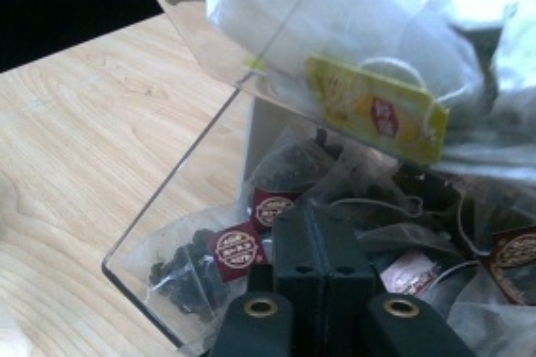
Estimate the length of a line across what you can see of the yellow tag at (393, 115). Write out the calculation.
Physical span ≈ 3.2 cm
Endpoints: (310, 83), (442, 135)
Apparent span = √((442 - 310)² + (135 - 83)²) = 142 px
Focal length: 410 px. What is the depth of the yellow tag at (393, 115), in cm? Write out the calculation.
Distance = focal length × physical span / apparent span = 410 × 3.2 / 142 = 9.2 cm
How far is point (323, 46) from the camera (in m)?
0.082
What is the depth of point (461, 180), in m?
0.093
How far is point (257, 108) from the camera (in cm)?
16.8
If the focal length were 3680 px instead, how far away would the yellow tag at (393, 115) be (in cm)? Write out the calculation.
Distance = focal length × physical span / apparent span = 3680 × 3.2 / 142 = 82.9 cm
